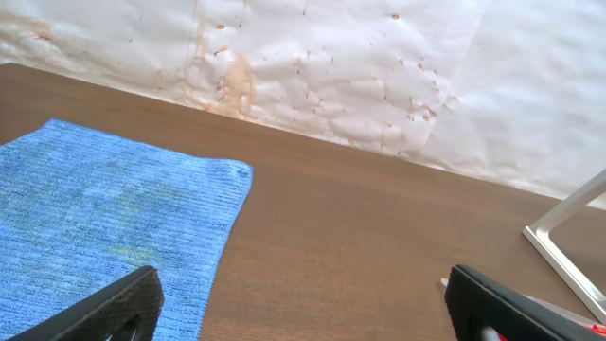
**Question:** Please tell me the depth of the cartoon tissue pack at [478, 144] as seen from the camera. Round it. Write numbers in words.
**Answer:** not in view

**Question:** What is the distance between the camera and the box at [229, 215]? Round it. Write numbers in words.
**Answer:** not found

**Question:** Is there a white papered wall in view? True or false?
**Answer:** true

